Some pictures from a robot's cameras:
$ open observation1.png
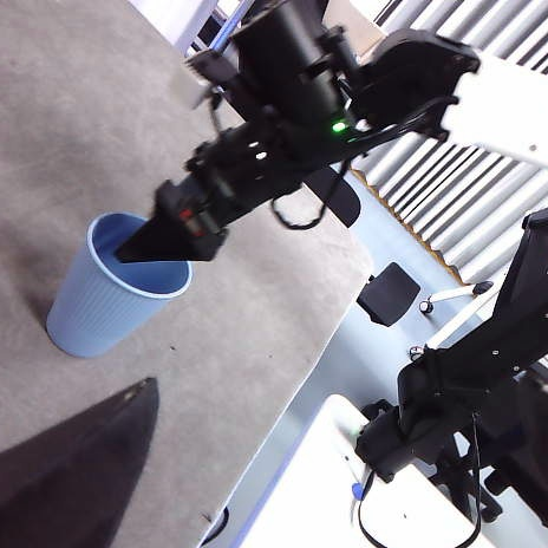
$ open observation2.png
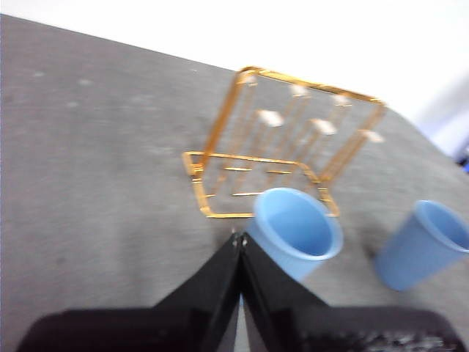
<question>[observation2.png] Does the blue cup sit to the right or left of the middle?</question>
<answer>right</answer>
